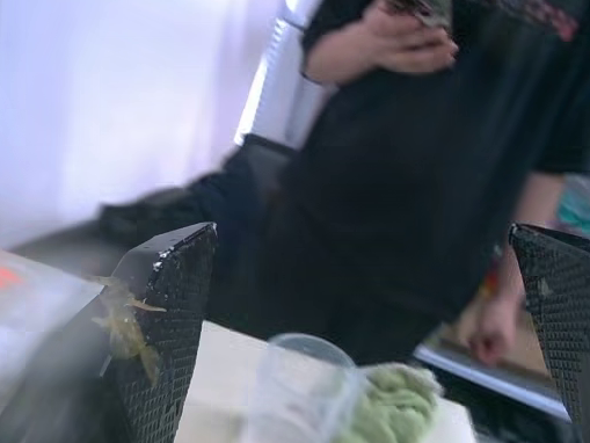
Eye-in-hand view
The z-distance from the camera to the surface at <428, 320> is 77.3 cm.
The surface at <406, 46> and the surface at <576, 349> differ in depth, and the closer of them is the surface at <576, 349>.
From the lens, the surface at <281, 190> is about 80.2 cm away.
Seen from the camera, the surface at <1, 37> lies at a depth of 79.2 cm.
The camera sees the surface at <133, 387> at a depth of 6.4 cm.
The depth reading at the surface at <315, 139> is 73.6 cm.
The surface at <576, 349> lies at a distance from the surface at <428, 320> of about 73.4 cm.
